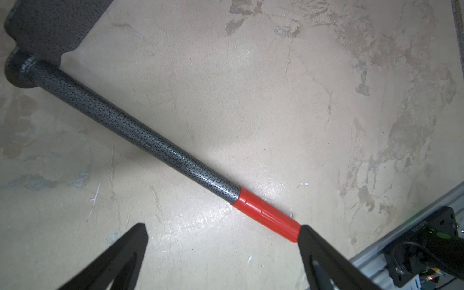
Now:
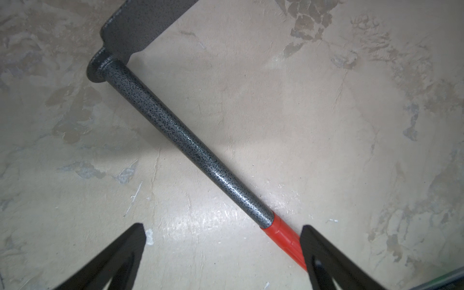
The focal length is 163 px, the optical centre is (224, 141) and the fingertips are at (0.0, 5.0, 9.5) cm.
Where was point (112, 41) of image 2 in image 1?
[27, 39]
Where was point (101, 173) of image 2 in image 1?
[52, 182]
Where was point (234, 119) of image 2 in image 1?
[186, 103]
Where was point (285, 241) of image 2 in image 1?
[255, 211]
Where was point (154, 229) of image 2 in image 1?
[122, 228]
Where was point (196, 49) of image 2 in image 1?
[133, 40]
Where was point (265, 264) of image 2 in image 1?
[245, 239]
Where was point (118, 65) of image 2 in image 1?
[43, 65]
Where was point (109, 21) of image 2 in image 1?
[10, 15]
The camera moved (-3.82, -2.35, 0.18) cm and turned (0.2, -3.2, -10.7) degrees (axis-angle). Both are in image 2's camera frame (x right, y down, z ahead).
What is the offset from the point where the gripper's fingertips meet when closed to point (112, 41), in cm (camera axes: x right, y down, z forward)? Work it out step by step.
In image 1: (27, 39)
Lens distortion: small
Corrected for the turn = (27, 39) rotated by (-0.2, 3.2, 10.7) degrees = (69, 14)
Parallax in x = 69 - 112 = -43 px
Pixels from centre = 69 - 224 = -155 px
Depth = (focal length × move right - pixels from centre × move ahead) / parallax = (163 × (-3.82) - (-155) × 0.18) / (-43) = (-622.66 - (-27.9)) / (-43) = -594.76 / (-43) = 13.8 cm
Right of the camera ≈ -9.6 cm
Down from the camera ≈ -8.0 cm
Offset = (right, down, depth) - fingertips = (-9.6, -8.0, 13.8) - (0.0, 5.0, 9.5) = (-9.6, -13.0, 4.3) cm
Would closing now pinch that exact spot? no
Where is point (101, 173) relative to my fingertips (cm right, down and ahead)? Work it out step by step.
In image 1: (52, 182)
Lens distortion: small
Corrected for the turn = (52, 182) rotated by (-0.2, 3.2, 10.7) degrees = (66, 150)
Parallax in x = 66 - 101 = -35 px
Pixels from centre = 66 - 224 = -158 px
Depth = (focal length × move right - pixels from centre × move ahead) / parallax = (163 × (-3.82) - (-158) × 0.18) / (-35) = (-622.66 - (-28.44)) / (-35) = -594.22 / (-35) = 17.0 cm
Right of the camera ≈ -13.0 cm
Down from the camera ≈ 3.2 cm
Offset = (right, down, depth) - fingertips = (-13.0, 3.2, 17.0) - (0.0, 5.0, 9.5) = (-13.0, -1.8, 7.5) cm
Would closing now pinch that exact spot? no
